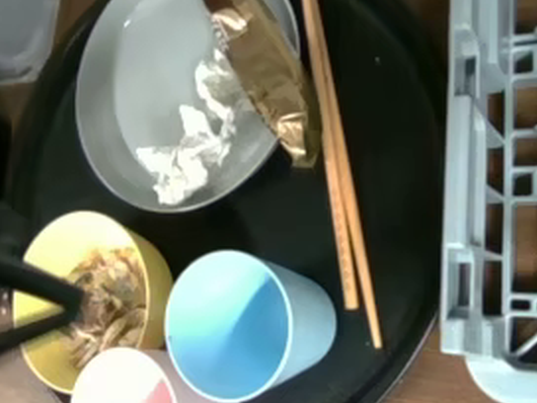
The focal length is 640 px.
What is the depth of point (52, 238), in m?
0.45
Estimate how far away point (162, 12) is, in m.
0.48
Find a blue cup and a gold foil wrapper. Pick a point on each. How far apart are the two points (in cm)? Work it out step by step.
Blue cup: pixel (249, 315), depth ~ 37.4 cm
Gold foil wrapper: pixel (267, 68), depth ~ 39.7 cm
Gap in the image plane ~ 14.9 cm
Depth gap = 39.7 - 37.4 = 2.3 cm
Straight-line distance = sqrt(gap in the image plane**2 + depth gap**2) = sqrt(14.9**2 + 2.3**2) = 15.1 cm
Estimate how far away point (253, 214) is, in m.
0.43
